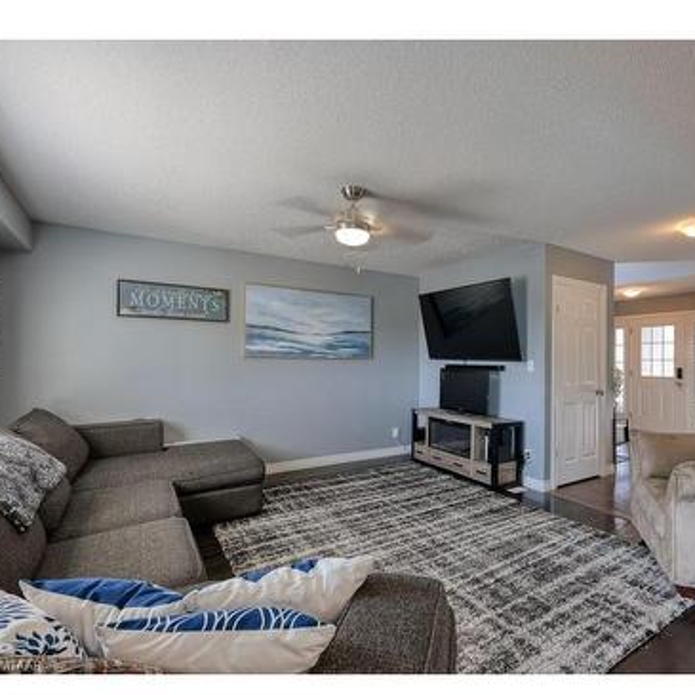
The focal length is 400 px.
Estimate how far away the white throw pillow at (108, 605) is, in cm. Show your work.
Endpoints: (23, 595), (183, 595)
Real size ≈ 34.4 cm
Apparent size = 183 - 23 = 160 px
Distance = focal length * real size / apparent size = 400 * 34.4 / 160 = 86.0 cm
